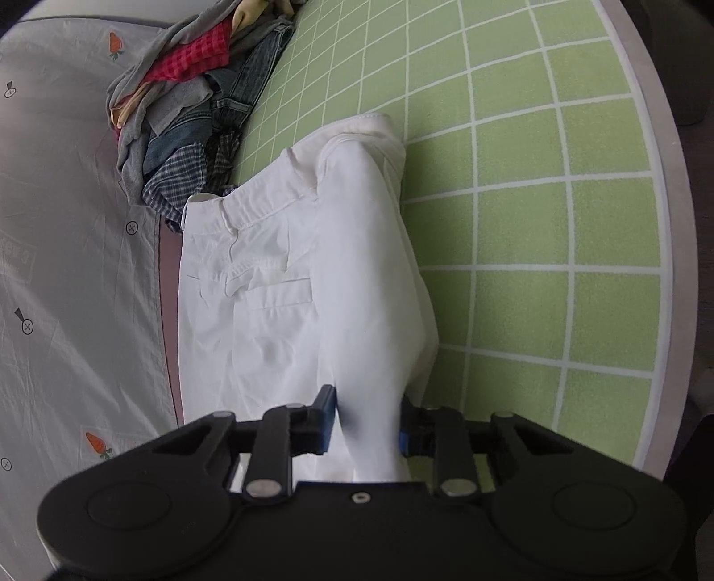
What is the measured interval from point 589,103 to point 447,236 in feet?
0.302

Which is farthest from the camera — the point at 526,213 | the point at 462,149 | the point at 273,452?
the point at 462,149

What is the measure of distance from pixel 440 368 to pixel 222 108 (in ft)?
1.449

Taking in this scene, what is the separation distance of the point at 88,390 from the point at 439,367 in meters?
0.669

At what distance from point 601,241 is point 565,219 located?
0.017m

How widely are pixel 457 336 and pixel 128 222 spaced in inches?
26.48

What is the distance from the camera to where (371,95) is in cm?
19.6

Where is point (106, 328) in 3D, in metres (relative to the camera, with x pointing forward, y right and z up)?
(0.508, -0.503, -0.032)

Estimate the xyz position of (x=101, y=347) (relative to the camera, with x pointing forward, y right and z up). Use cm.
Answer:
(49.7, -51.2, -7.0)

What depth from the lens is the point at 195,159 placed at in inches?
14.01

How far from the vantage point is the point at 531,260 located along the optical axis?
11.7cm

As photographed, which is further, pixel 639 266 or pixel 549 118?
pixel 549 118

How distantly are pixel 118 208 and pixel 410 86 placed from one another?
0.627 meters

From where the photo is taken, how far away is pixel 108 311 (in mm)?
511

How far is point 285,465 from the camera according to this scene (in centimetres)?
6.5

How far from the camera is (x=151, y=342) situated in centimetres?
57.3

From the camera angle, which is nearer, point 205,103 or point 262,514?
point 262,514

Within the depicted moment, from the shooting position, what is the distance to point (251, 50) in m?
0.340

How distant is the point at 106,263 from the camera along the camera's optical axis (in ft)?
1.655

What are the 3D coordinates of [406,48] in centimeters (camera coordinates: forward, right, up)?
(17.0, 2.9, 17.6)

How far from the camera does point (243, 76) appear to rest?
0.341m

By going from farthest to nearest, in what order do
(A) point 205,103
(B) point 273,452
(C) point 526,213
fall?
1. (A) point 205,103
2. (C) point 526,213
3. (B) point 273,452
